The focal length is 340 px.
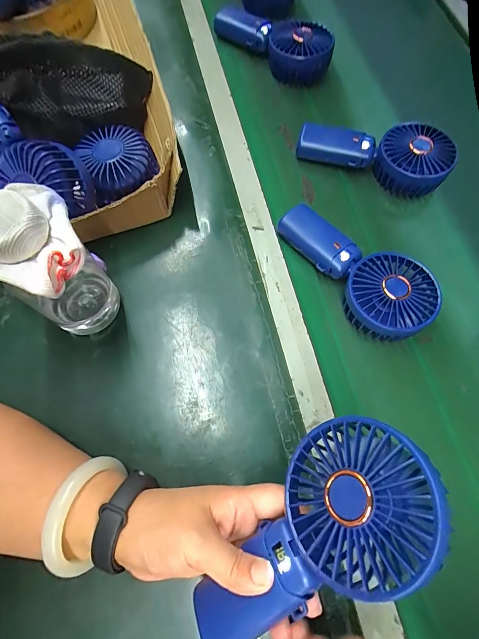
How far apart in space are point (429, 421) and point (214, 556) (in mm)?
243

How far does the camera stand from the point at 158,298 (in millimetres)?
348

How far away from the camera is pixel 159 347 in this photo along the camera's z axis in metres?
0.330

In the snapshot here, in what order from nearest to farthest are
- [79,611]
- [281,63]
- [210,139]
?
[79,611], [210,139], [281,63]

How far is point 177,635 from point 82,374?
22.4 cm

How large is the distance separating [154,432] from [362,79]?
598 millimetres

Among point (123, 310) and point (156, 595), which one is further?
point (123, 310)

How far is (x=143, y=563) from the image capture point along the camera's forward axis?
0.696 feet

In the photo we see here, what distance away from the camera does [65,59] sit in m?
0.344

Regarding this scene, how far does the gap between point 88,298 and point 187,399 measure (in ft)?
0.449

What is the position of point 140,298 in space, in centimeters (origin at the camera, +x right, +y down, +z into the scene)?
(-10.3, -2.2, 35.0)

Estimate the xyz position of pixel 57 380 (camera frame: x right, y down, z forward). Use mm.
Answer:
(-174, 58, 321)

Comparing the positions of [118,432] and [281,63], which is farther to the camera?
[281,63]

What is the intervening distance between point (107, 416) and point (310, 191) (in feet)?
1.124

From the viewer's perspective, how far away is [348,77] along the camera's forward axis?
0.525m

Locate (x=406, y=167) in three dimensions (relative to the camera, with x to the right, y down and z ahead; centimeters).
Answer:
(19.2, -17.5, 38.8)

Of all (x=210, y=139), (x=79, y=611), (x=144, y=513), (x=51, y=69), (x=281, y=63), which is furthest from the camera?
(x=281, y=63)

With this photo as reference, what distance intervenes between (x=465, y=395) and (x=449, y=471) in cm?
7.6

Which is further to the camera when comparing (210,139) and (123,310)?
(210,139)

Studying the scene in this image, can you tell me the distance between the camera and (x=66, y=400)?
316 millimetres

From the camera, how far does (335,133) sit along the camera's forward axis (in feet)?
1.370

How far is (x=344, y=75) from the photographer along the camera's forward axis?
1.708 feet

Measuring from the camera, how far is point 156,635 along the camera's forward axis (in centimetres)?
25.4
